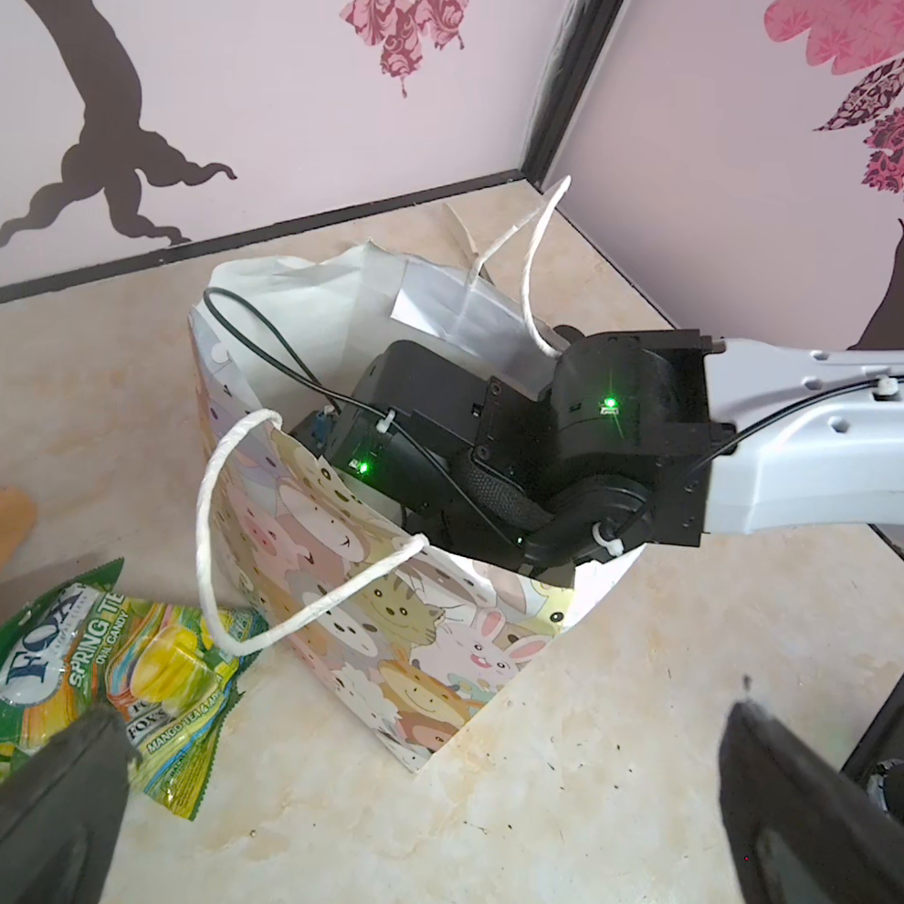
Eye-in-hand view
Judging by the photo, are the gripper fingertips left of the green-and-yellow packet near (x=90, y=671) or right of it? Answer in JSON.
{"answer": "right"}
Suppose the gripper extends 0.1 m forward. Do the fingertips end up beyond the point level with the green-and-yellow packet near (x=90, y=671)? Answer in JSON.
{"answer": false}
